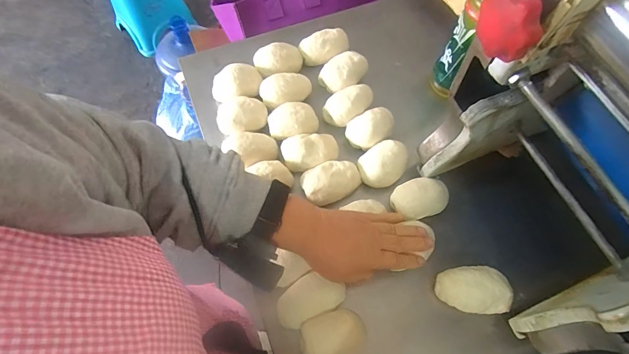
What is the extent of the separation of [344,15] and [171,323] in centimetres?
59.4

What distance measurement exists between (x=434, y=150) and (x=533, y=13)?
26.2cm

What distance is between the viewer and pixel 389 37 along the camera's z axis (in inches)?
24.92

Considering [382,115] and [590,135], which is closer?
[590,135]

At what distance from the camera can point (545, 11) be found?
23.1 centimetres

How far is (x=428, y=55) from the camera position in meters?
0.624

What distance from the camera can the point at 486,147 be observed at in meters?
0.473

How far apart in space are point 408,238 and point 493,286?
4.61 inches

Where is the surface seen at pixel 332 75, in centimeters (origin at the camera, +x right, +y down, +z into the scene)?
(2.9, -16.1, 56.3)

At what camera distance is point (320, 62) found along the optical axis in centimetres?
58.6

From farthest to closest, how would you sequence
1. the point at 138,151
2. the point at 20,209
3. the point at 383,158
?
the point at 383,158 > the point at 138,151 > the point at 20,209

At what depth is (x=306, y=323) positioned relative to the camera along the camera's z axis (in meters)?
0.413

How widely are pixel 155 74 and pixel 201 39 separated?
0.953 meters

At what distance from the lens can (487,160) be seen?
1.768 feet

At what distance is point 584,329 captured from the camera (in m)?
0.348

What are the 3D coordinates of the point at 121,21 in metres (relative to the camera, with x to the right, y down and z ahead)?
(-0.850, -0.681, 1.553)

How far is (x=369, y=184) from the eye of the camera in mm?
503

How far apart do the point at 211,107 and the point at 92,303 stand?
0.508 metres

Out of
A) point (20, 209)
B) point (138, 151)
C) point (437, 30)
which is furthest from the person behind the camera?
point (437, 30)

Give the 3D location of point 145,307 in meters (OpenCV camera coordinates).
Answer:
(-0.092, 0.071, 0.192)

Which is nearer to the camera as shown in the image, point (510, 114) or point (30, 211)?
point (30, 211)

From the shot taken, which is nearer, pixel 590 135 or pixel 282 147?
pixel 590 135

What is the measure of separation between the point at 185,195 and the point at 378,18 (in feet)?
1.654
